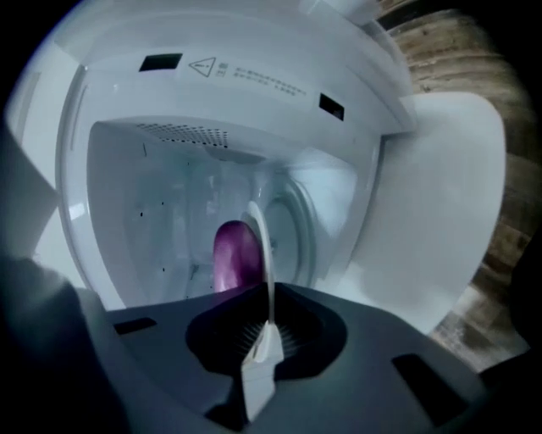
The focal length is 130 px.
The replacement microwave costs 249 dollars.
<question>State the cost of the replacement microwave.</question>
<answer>249 dollars</answer>
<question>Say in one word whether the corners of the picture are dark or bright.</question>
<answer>Dark</answer>
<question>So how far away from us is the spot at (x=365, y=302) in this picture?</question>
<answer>Roughly 104 mm</answer>
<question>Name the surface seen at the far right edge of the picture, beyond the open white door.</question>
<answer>A wood-look floor</answer>
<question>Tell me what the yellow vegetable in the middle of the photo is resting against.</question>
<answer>The vegetable in the middle is purple, not yellow, and it is next to a thin white piece.</answer>
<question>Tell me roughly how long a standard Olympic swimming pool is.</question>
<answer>A standard Olympic swimming pool is 50 metres long.</answer>
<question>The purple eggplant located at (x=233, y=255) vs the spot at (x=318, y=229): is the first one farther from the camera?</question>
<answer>No</answer>
